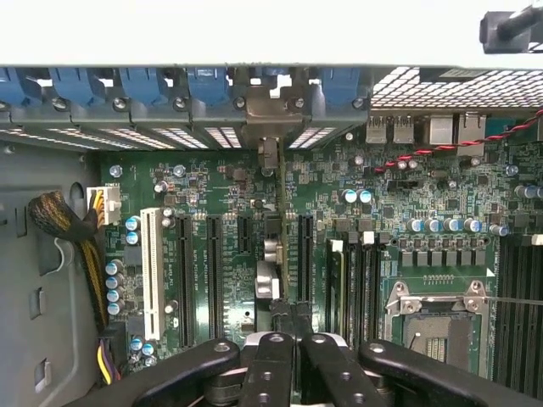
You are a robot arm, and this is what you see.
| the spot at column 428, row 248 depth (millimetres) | 234 |
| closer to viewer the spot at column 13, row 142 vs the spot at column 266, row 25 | spot at column 266, row 25 |
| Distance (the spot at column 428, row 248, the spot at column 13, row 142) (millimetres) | 250 |
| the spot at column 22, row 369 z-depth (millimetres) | 157 |
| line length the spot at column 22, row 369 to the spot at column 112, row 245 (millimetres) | 86 |
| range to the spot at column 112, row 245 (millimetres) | 225 |
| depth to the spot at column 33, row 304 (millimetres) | 165 |
